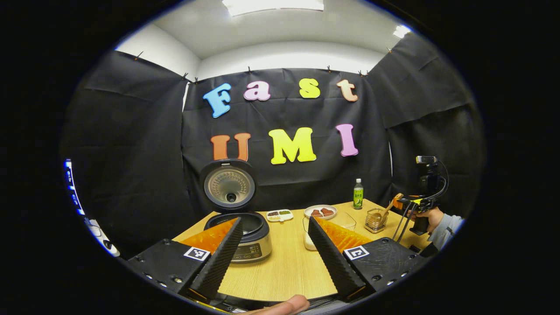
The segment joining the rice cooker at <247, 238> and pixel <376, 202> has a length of 116.3 cm.
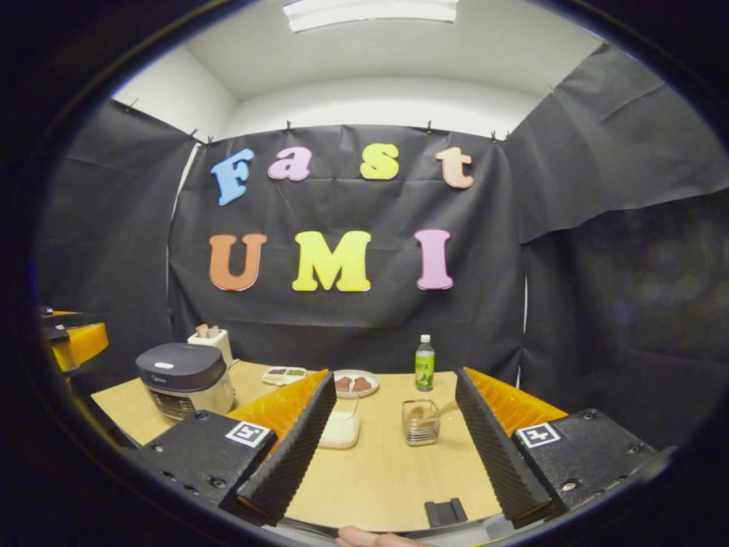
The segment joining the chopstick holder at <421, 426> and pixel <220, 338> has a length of 76.9 cm.
